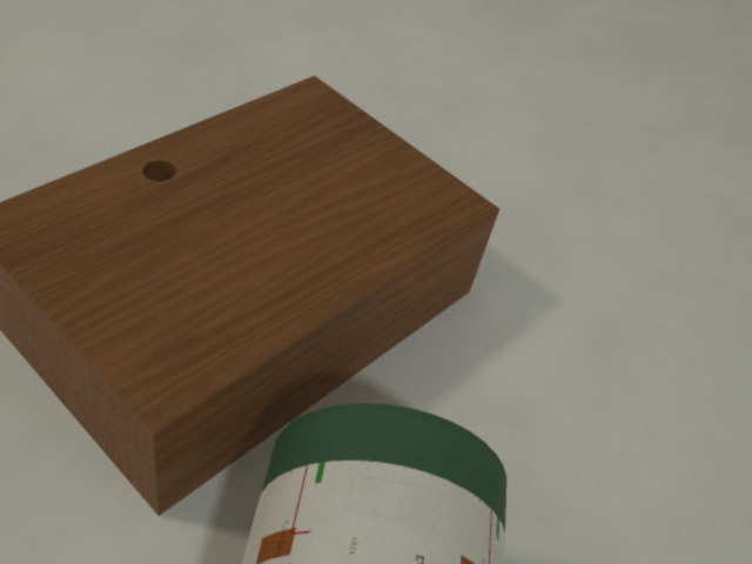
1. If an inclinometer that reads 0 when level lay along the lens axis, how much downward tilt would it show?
46 deg
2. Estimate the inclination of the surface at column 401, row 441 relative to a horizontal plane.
4 deg
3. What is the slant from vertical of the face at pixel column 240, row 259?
90 deg
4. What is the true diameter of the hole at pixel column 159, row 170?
1.0 cm
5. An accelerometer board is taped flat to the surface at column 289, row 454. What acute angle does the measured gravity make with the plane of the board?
34 deg
